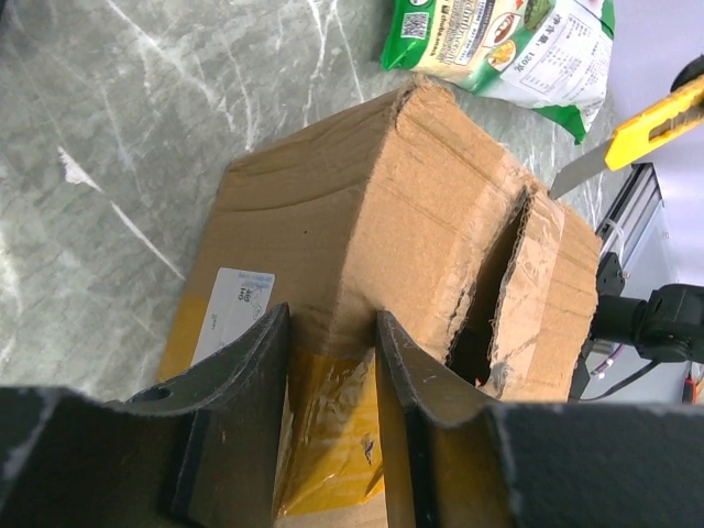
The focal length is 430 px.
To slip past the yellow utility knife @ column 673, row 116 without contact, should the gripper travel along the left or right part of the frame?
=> left
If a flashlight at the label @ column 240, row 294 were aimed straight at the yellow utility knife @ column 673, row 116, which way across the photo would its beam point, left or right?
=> right
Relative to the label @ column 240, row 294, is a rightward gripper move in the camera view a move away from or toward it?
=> away from
